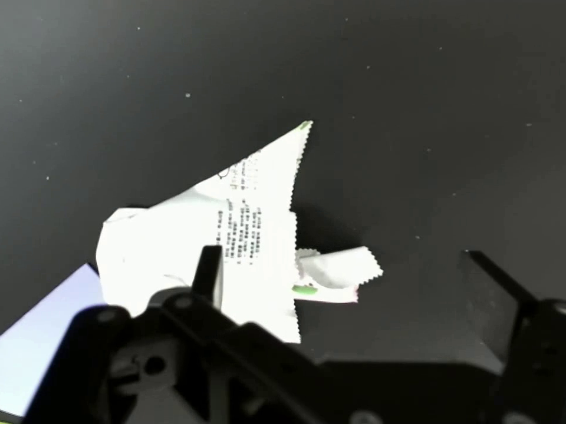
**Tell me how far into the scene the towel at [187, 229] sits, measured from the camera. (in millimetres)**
about 274 mm

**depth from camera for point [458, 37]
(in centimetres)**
about 21.7 cm

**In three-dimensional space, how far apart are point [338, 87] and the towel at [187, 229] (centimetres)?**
about 12.6 cm

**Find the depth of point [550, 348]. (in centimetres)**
about 9.5 cm

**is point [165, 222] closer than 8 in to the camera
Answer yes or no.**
no

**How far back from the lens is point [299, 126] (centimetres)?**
about 24.7 cm

